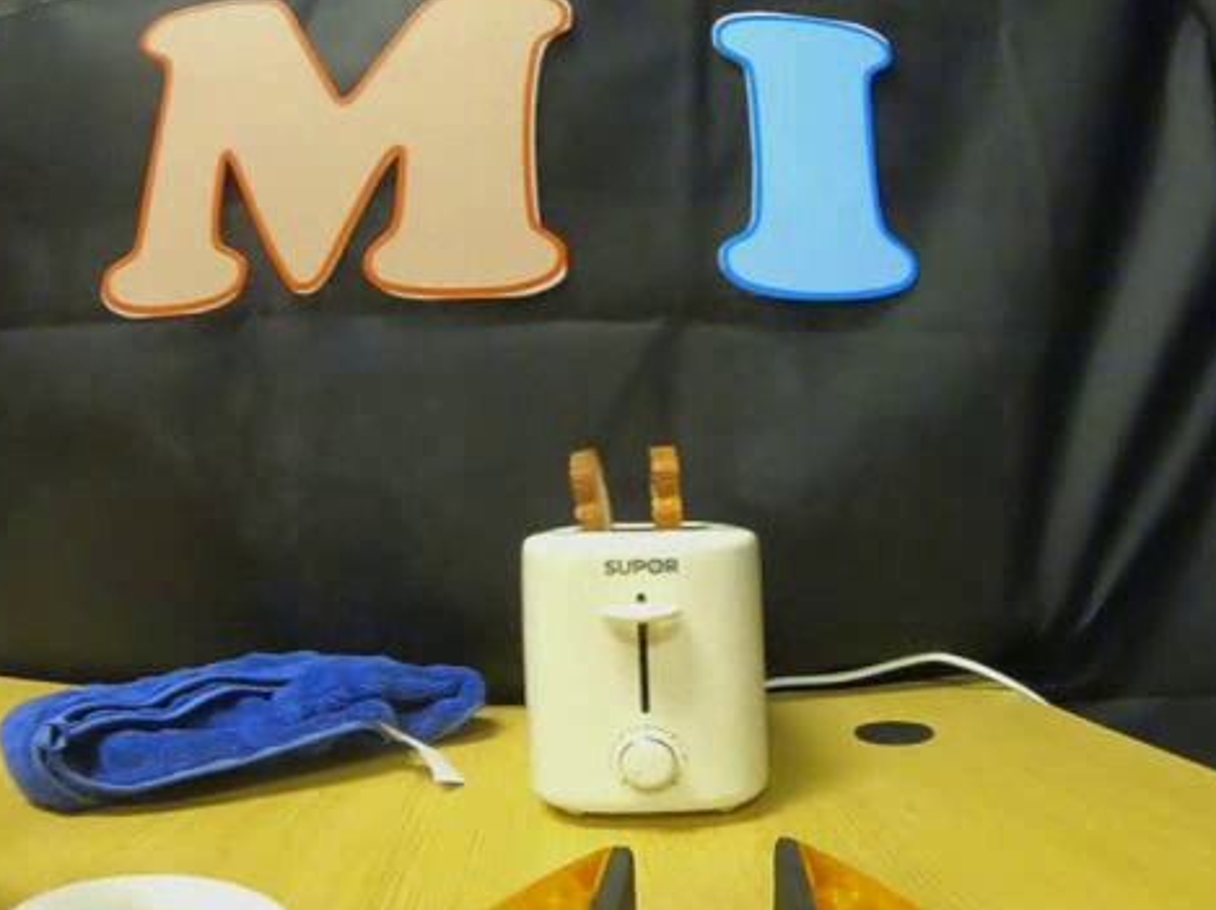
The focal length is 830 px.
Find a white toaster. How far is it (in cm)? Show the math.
Pixel: (639, 597)
Edges: (524, 673), (762, 665)
Size in the image = √((762 − 524)² + (673 − 665)²) = 238 px
True size ≈ 13.4 cm
Depth = focal length × true size ÷ size in the image = 830 × 13.4 ÷ 238 = 46.7 cm
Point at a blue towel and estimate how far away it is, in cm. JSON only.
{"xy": [107, 745], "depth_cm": 37.6}
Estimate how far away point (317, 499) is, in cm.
62.3
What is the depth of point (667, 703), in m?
0.436
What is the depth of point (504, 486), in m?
0.656
